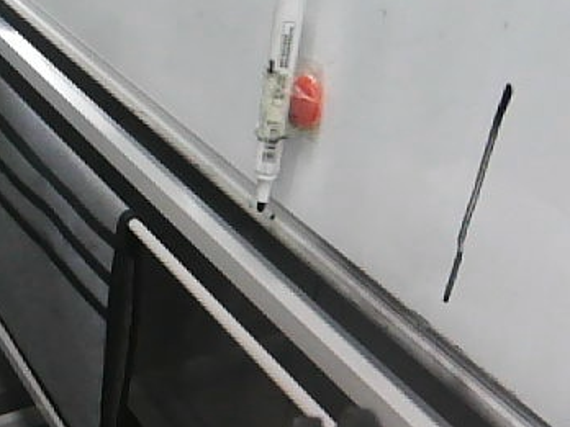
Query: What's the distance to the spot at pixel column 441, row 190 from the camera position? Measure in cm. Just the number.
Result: 36.6
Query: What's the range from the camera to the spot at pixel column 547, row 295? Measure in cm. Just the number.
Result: 32.4
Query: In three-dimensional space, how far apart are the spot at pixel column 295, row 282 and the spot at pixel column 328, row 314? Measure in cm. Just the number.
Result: 3.4
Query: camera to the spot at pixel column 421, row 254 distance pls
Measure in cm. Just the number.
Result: 38.2
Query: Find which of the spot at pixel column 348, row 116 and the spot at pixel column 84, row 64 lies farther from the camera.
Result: spot at pixel column 84, row 64
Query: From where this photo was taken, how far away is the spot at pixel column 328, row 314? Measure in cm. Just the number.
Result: 45.9
